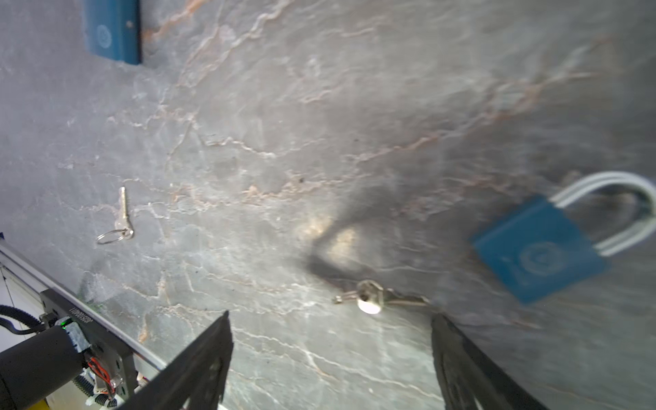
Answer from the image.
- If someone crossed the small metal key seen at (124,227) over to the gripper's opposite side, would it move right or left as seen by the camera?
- Right
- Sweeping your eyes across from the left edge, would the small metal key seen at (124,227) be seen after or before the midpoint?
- Before
